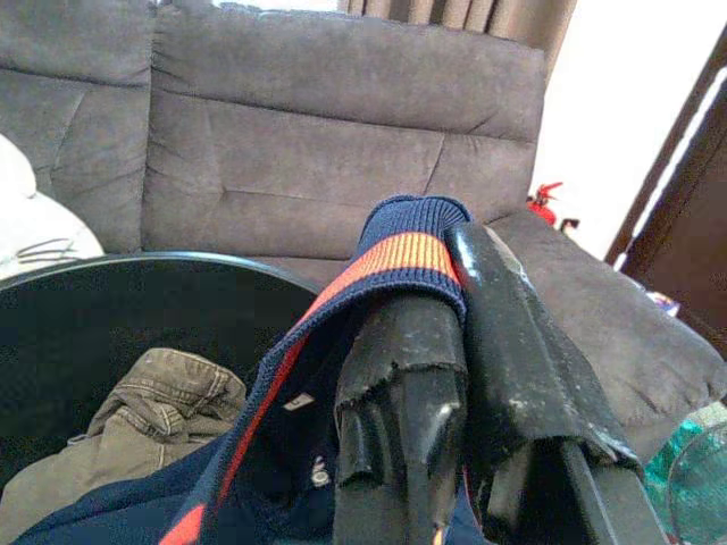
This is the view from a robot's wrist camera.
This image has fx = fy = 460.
1. Could you estimate how far the navy garment at pixel (400, 259) is from the camera? Roughly is fine. Tell me briefly.
7 cm, roughly.
2. Measured from the camera, is point (65, 414) farther than point (227, 357)?
No.
3. How far does point (110, 408) sit from the navy garment at pixel (400, 259)? Roughly is fine. Tell me briefly.
Roughly 38 cm in a straight line.
4. What's the range from the camera to point (115, 176)? Roughly is fine. Answer in a sentence.
That's 87 cm.
5. What distance is point (110, 408) from the camera at? Roughly is fine. Answer in a sentence.
I'd say 36 cm.
6. Give me the direct distance from point (115, 176) to point (101, 158). Roughly is fine. Tell me briefly.
roughly 4 cm
7. Let me know the depth of point (416, 68). Roughly is fine. Answer in a sentence.
I'd estimate 97 cm.
8. does the camera sit more than 180 cm from point (215, 124)
No.
